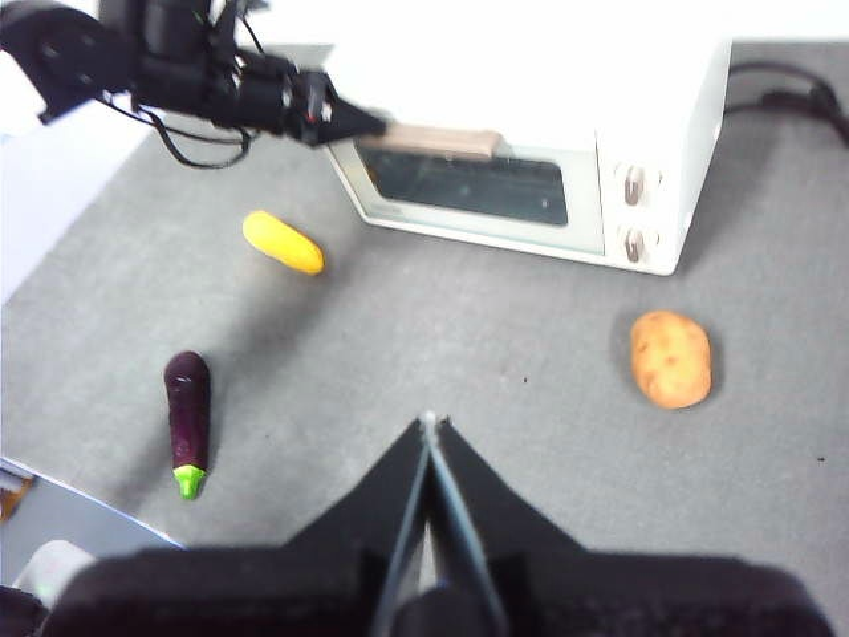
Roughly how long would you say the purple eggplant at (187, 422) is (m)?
0.159

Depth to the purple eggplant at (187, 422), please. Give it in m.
0.619

